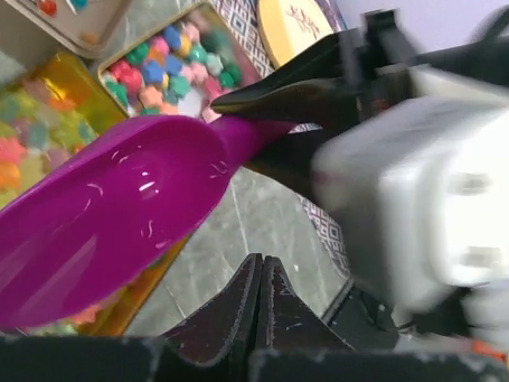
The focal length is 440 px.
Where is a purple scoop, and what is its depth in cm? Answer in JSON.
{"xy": [84, 232], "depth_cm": 18.1}
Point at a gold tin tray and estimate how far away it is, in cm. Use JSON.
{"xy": [58, 99], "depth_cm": 34.7}
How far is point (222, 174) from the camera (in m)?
0.211
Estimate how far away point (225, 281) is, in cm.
45.2
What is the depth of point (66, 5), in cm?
38.1
